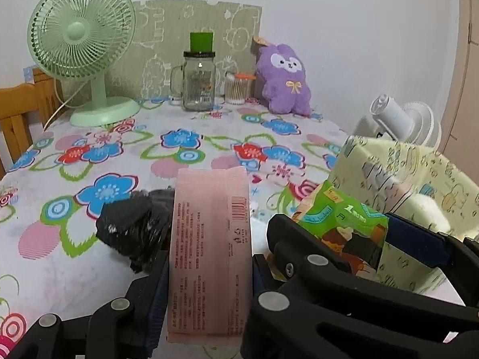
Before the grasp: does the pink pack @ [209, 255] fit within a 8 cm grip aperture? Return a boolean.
True
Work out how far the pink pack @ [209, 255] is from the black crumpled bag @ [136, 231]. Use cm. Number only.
9.0
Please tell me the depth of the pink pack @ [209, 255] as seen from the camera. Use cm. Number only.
10.9
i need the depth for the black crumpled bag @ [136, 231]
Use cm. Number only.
18.1
